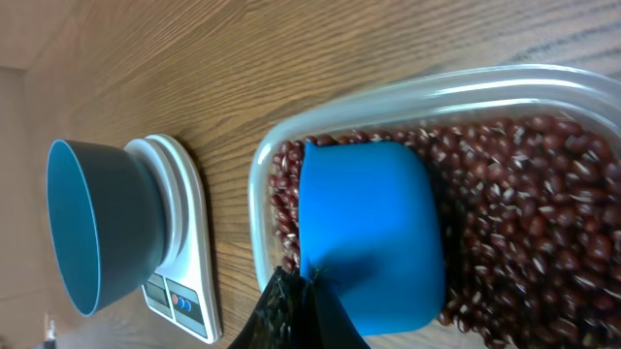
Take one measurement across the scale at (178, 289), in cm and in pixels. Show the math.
True size ≈ 22.0 cm
Opposite edges: (159, 135), (184, 330)
Apparent size = sqrt((184 - 159)^2 + (330 - 135)^2) = 197 px
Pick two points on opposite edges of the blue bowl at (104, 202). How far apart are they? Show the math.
True size ≈ 13.9 cm
Opposite edges: (94, 144), (120, 297)
Apparent size = sqrt((120 - 94)^2 + (297 - 144)^2) = 155 px
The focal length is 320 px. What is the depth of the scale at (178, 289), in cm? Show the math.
Depth = focal length * true size / apparent size = 320 * 22.0 / 197 = 35.7 cm
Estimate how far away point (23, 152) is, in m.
0.876
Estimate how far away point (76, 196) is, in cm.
35.7
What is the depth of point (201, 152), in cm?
32.5
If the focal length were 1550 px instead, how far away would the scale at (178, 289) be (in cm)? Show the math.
Depth = focal length * true size / apparent size = 1550 * 22.0 / 197 = 173.1 cm
